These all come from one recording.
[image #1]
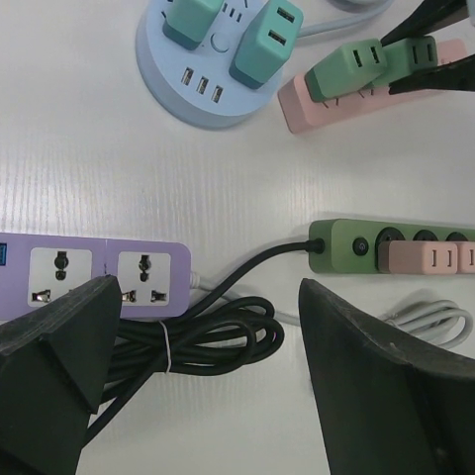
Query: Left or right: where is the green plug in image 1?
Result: Right
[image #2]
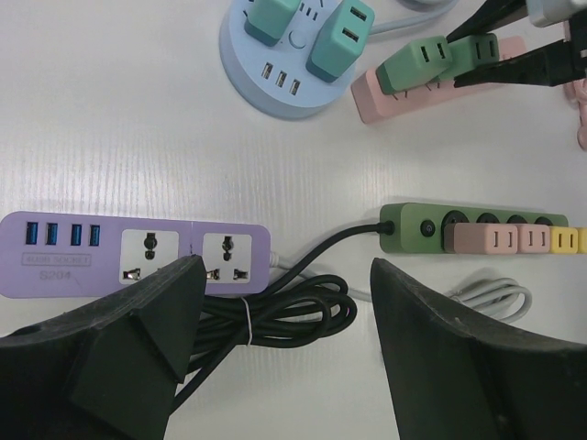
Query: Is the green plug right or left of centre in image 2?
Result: Right
